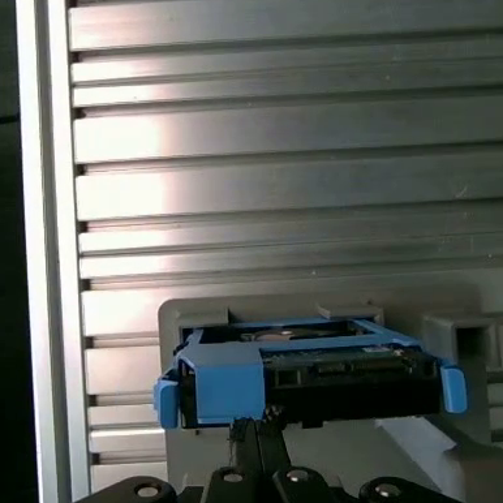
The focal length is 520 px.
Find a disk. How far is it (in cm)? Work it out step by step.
Pixel: (342, 379)
Edge pixels: (159, 377), (459, 369)
Size in pixels = sqrt((459 - 159)^2 + (377 - 369)^2) = 300 px
Actual size ≈ 11.2 cm
Depth = focal length * actual size / size in pixels = 520 * 11.2 / 300 = 19.4 cm
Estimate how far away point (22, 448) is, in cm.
113.0
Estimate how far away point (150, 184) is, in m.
0.354
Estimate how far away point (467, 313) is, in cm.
34.3
